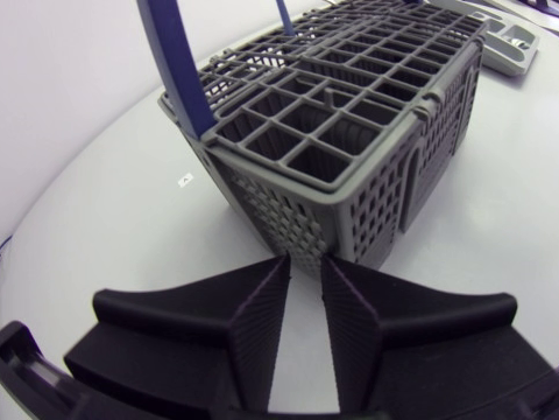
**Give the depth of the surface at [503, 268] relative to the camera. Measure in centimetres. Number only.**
13.6

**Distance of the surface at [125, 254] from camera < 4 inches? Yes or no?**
No.

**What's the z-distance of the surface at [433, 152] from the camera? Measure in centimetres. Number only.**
13.3

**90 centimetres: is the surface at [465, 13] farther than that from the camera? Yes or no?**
No.

